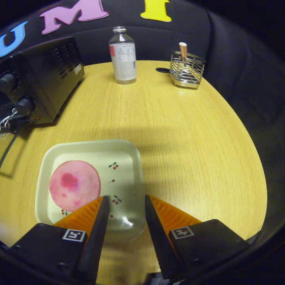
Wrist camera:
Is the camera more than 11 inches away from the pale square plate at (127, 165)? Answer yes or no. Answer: No
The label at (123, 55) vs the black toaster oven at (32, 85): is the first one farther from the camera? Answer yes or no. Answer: Yes
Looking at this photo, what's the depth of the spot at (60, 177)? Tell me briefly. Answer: Estimated at 6.1 inches.
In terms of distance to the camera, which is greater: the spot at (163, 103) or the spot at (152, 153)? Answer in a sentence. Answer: I think the spot at (163, 103).
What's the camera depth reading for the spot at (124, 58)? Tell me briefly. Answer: Close to 9.5 inches.
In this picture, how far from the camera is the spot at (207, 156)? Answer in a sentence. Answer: That's 7.4 inches.
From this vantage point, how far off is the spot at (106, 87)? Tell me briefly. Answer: 11.3 inches, roughly.
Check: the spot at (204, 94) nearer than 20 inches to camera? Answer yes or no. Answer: Yes
